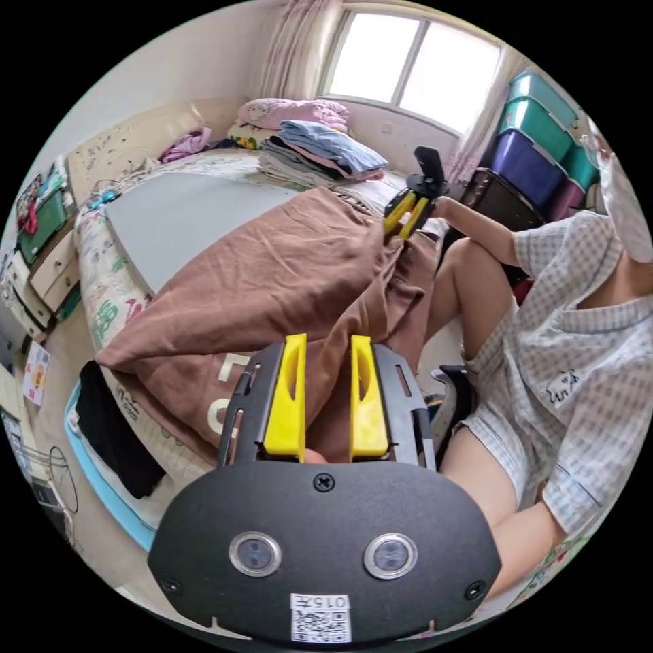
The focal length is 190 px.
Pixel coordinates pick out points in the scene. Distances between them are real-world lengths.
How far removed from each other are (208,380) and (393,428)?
22.5 cm

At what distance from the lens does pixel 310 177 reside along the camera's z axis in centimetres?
63.7

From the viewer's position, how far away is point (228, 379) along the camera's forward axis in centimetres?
21.2

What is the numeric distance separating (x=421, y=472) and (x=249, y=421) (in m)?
0.065

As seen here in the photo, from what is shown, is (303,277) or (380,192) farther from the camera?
(380,192)

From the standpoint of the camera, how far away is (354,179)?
2.207ft

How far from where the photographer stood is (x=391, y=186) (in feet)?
2.989

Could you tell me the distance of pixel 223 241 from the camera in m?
0.350

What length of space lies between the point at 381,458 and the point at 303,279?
290 mm

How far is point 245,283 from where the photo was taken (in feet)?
0.982

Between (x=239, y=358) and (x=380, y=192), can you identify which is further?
(x=380, y=192)

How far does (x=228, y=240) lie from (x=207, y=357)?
0.905 feet

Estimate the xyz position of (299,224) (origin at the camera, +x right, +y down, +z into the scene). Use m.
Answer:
(-0.069, -0.265, 0.419)

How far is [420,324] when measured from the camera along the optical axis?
13.62 inches

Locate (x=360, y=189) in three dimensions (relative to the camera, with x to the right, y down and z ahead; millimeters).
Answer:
(132, -591, 650)

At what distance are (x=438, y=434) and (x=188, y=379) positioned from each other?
26.06 inches

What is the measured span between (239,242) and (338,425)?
1.277ft

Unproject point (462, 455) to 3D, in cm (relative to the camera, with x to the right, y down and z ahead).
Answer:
(28.8, 26.2, 29.7)

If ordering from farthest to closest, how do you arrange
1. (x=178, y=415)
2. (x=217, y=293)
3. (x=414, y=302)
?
1. (x=414, y=302)
2. (x=217, y=293)
3. (x=178, y=415)

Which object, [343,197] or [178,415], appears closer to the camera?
[178,415]

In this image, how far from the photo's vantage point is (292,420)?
7.0cm

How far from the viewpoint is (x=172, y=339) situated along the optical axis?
0.694 feet

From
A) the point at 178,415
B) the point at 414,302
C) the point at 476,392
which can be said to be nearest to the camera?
the point at 178,415
